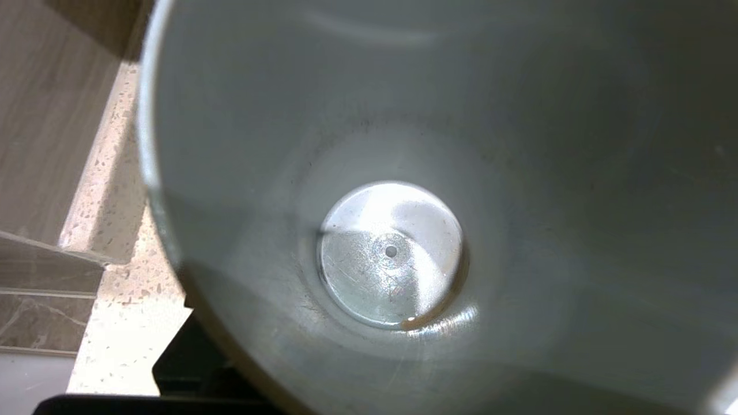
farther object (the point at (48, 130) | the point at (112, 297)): the point at (112, 297)
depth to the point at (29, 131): 7.9 in
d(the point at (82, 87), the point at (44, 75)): 1.0 in
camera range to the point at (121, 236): 10.0 in
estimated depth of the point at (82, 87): 9.2 in
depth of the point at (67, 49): 8.7 in
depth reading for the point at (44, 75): 8.2 in
